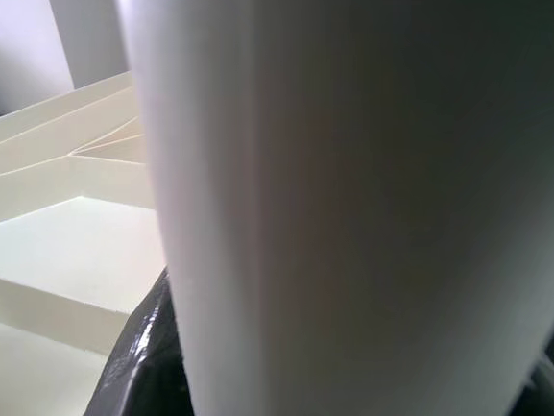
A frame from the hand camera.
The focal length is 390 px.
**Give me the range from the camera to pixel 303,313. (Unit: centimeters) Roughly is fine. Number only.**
7

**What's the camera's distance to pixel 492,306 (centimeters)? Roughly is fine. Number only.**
7

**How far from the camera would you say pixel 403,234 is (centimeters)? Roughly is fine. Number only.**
6

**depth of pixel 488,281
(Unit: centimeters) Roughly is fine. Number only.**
7

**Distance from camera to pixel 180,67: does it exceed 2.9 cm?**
Yes

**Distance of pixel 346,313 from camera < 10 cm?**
Yes

